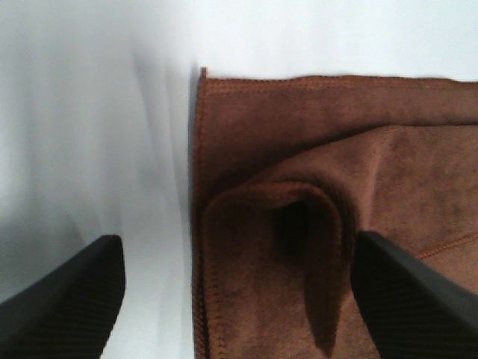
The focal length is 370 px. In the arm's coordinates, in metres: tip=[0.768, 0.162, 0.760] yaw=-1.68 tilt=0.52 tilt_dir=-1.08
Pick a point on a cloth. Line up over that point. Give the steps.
Cloth: at (309, 161)
Going straight down, the gripper lands at: (212, 242)
Error right in the image ≈ 0.036 m
Error up in the image ≈ 0.031 m
Image right, in the arm's axes = (cos(yaw), sin(yaw)) = (cos(-1.68), sin(-1.68)) = (-0.109, -0.994)
Image up, in the arm's axes = (-sin(yaw), cos(yaw)) = (0.994, -0.109)
Move = error right · image right + error up · image up = 0.036 · (-0.109, -0.994) + 0.031 · (0.994, -0.109) = (0.027, -0.039) m
Target = tip + move = (0.768, 0.162) + (0.027, -0.039) = (0.795, 0.123) m
Distance to move = √(0.027² + (-0.039)²) = 0.047 m
Already lined up (within 0.02 m)? 0.047 ≥ 0.02, so no
